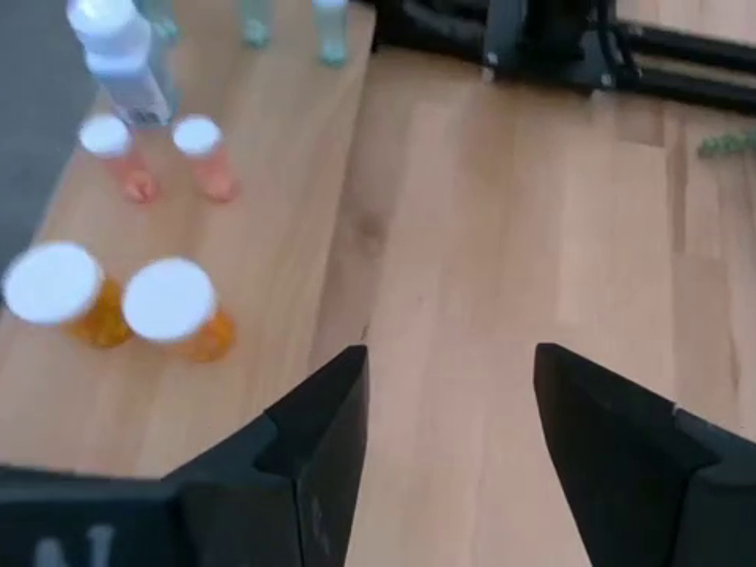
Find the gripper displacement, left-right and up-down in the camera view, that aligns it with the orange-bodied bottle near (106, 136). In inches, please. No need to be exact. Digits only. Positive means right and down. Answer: [-8, -1]
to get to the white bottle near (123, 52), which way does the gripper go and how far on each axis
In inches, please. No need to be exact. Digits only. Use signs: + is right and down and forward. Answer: [-8, -3, +10]
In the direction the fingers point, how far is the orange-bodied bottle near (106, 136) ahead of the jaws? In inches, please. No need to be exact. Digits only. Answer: 9
